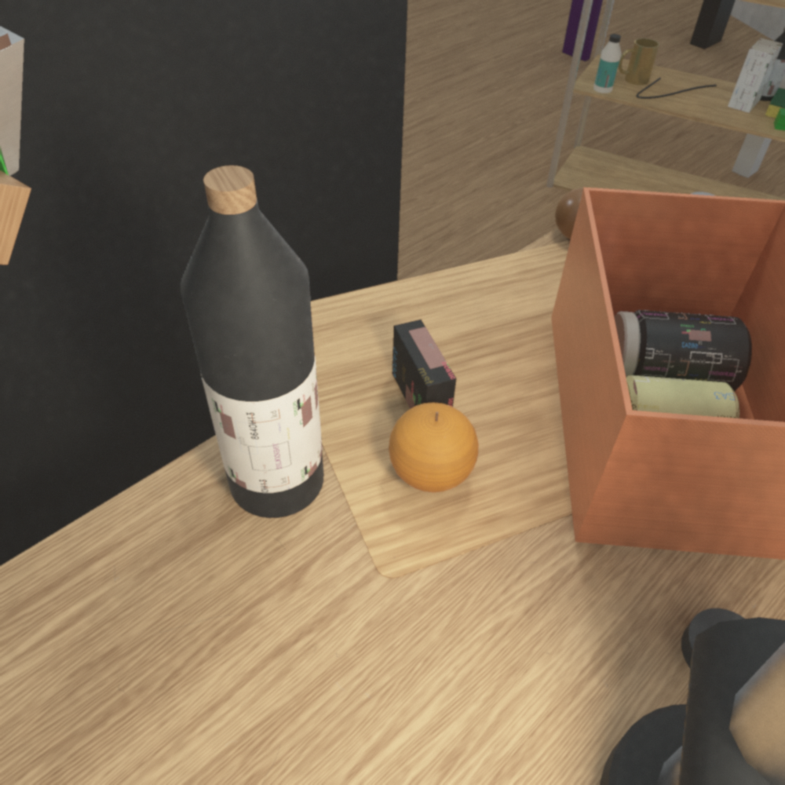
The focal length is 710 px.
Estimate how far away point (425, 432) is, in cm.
60.8
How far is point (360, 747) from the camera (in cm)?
50.5
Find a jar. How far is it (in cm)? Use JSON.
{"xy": [684, 346], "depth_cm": 68.8}
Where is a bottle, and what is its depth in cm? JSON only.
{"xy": [255, 350], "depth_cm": 48.2}
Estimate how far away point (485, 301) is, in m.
0.842
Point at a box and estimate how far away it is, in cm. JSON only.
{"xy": [421, 366], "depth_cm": 66.6}
